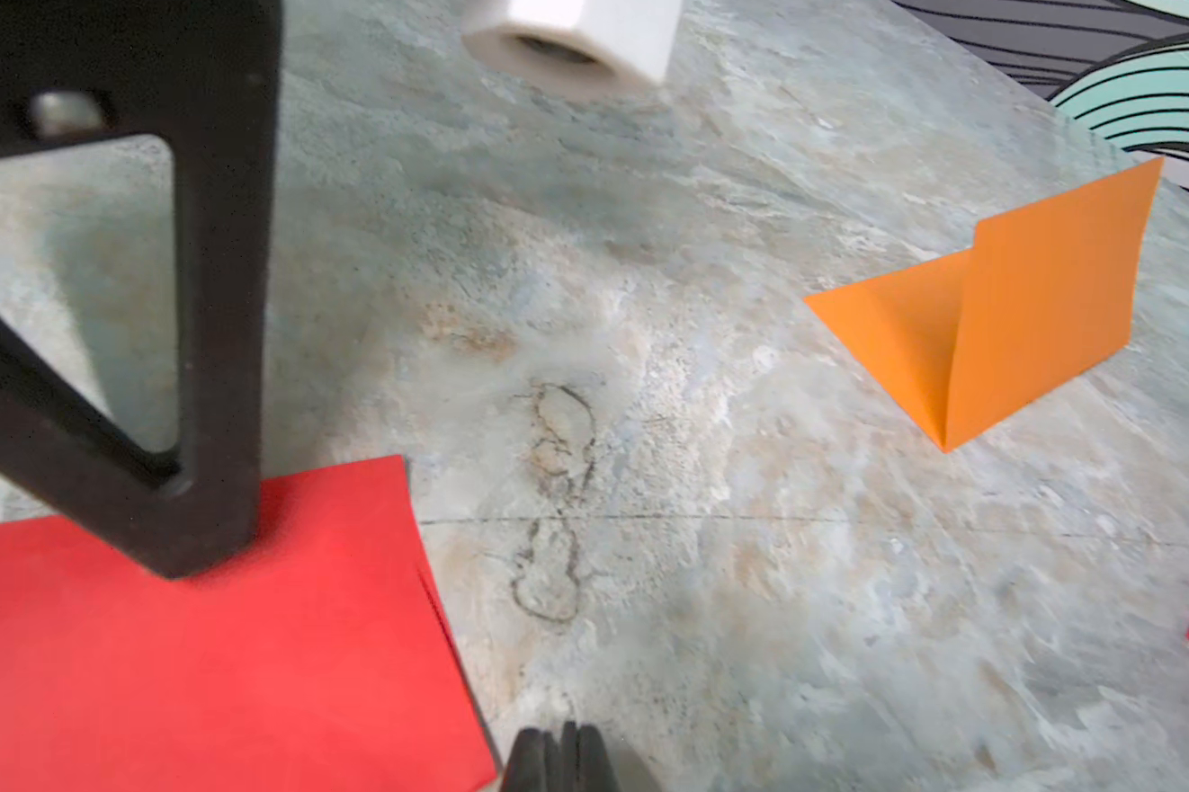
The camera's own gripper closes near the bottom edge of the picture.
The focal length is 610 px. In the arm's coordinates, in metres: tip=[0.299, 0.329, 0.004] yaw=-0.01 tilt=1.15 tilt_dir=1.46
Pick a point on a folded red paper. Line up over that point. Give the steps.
Folded red paper: pixel (23, 722)
Going straight down, the gripper lands at: (545, 784)
Gap right in the picture ≈ -0.078 m
Gap up in the picture ≈ 0.003 m
Picture right, in the arm's axes = (cos(yaw), sin(yaw)) = (cos(-0.01), sin(-0.01)) = (1.000, -0.010)
Picture up, in the arm's axes = (-sin(yaw), cos(yaw)) = (0.010, 1.000)
Move = gap right × picture right + gap up × picture up = -0.078 × (1.000, -0.010) + 0.003 × (0.010, 1.000) = (-0.078, 0.004) m
Target = tip + move = (0.299, 0.329) + (-0.078, 0.004) = (0.221, 0.333) m
Distance to move = √((-0.078)² + 0.004²) = 0.078 m
Already lined up (within 0.02 m)? 0.078 ≥ 0.02, so no
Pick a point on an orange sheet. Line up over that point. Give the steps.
Orange sheet: pixel (1014, 319)
Going straight down, the gripper lands at: (545, 784)
Gap right in the picture ≈ 0.128 m
Gap up in the picture ≈ 0.111 m
Picture right, in the arm's axes = (cos(yaw), sin(yaw)) = (cos(-0.01), sin(-0.01)) = (1.000, -0.010)
Picture up, in the arm's axes = (-sin(yaw), cos(yaw)) = (0.010, 1.000)
Move = gap right × picture right + gap up × picture up = 0.128 × (1.000, -0.010) + 0.111 × (0.010, 1.000) = (0.129, 0.110) m
Target = tip + move = (0.299, 0.329) + (0.129, 0.110) = (0.428, 0.439) m
Distance to move = √(0.129² + 0.110²) = 0.170 m
Already lined up (within 0.02 m)? 0.170 ≥ 0.02, so no
